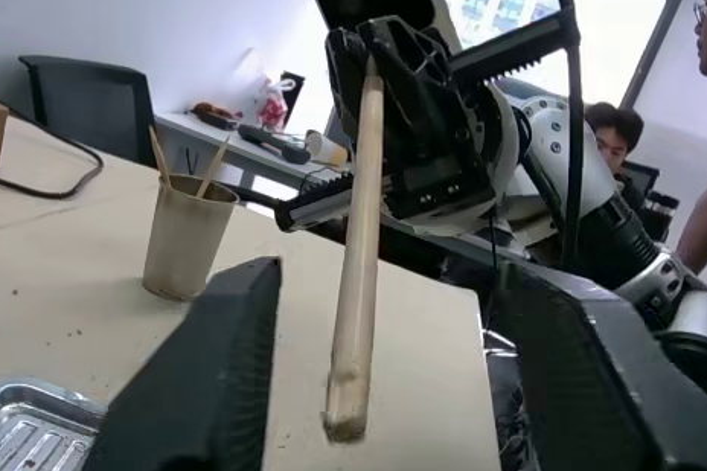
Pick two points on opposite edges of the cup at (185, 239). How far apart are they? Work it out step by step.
True span ≈ 5.1 cm
Endpoints: (152, 229), (217, 249)
Span in the image = √((217 - 152)² + (249 - 229)²) = 68 px
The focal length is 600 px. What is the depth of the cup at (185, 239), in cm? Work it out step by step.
Distance = focal length × true span / span in the image = 600 × 5.1 / 68 = 45.0 cm
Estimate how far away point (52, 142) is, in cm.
76.4
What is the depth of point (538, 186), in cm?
31.5
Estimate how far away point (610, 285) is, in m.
0.346
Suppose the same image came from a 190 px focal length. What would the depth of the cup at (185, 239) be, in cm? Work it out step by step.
Distance = focal length × true span / span in the image = 190 × 5.1 / 68 = 14.2 cm
